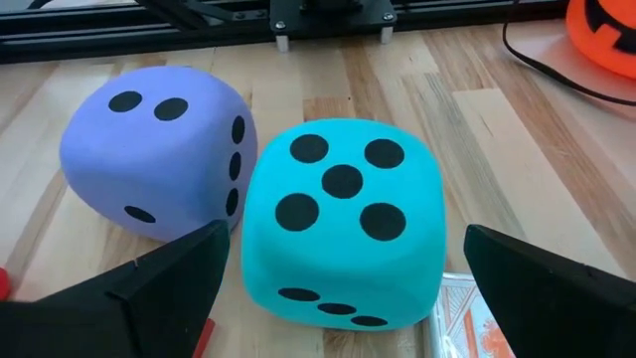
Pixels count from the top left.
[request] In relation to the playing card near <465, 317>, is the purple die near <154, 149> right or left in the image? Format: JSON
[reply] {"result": "left"}
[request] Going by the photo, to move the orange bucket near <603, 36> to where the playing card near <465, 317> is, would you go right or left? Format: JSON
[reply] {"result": "left"}
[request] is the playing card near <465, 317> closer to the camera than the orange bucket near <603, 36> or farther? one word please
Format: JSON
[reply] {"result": "closer"}
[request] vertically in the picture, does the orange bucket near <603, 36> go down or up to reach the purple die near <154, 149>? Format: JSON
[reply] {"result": "down"}
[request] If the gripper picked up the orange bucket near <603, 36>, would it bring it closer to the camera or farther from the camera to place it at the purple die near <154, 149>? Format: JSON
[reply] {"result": "closer"}
